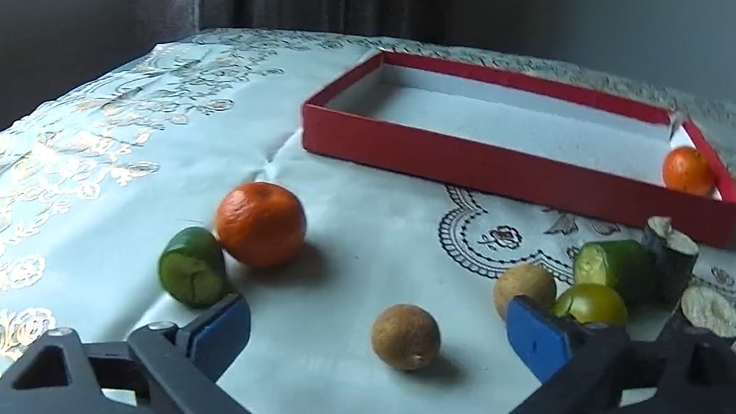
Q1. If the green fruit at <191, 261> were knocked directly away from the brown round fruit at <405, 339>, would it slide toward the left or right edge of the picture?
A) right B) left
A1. B)

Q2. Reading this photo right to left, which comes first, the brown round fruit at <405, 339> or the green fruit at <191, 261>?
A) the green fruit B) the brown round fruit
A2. B)

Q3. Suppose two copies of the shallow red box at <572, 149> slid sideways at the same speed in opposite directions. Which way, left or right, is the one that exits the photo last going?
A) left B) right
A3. A)

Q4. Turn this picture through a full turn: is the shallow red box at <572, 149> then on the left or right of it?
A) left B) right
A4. B)

